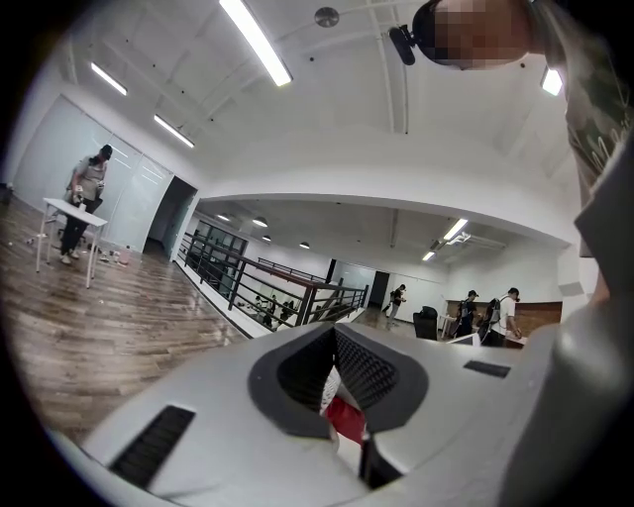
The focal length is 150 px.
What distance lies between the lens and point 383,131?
6.197 ft

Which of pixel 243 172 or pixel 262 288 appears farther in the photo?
pixel 262 288

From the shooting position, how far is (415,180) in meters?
1.545

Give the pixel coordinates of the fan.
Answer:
[330, 385]

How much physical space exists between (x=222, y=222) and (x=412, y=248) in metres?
8.489

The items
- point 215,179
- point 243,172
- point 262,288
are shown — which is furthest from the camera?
point 262,288

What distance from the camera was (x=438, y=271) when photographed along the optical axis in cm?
496.1

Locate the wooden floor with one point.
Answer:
(89, 337)

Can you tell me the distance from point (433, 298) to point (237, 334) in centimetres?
607.8

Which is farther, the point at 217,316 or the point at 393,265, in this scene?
the point at 393,265

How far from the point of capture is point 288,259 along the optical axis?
716.6 centimetres

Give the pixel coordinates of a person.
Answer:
[87, 193]

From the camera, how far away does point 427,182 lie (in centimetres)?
148.4

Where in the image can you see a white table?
(68, 208)

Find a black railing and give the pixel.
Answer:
(263, 288)

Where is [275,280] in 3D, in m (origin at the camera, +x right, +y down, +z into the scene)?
(-2.751, 1.719, 7.197)

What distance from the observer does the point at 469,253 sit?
3972 millimetres

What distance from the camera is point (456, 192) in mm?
1328

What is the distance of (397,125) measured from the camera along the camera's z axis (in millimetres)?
1722

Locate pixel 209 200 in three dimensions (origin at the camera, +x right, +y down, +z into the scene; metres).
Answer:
(-3.511, -1.354, 3.537)

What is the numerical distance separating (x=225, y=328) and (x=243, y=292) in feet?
15.827

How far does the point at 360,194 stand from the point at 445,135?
1.646 metres
